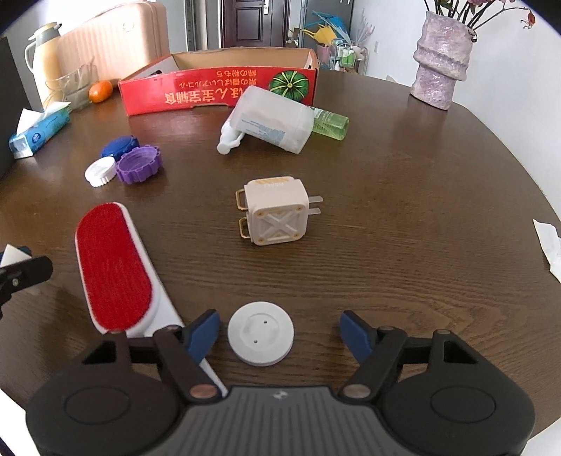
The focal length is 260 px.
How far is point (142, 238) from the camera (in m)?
0.203
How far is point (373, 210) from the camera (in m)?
0.234
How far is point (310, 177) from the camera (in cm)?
25.7
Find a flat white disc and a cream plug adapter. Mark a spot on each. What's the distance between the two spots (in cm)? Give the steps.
Flat white disc: at (261, 333), depth ≈ 15.2 cm
Cream plug adapter: at (275, 214), depth ≈ 17.9 cm
Gap across the image ≈ 7.6 cm
Depth gap = 17.9 - 15.2 = 2.7 cm
Distance = √(gap across the image² + depth gap²) = √(7.6² + 2.7²) = 8.1 cm
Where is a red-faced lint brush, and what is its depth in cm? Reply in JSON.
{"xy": [116, 267], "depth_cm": 15.1}
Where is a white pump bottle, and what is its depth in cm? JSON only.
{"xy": [270, 121], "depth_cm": 24.6}
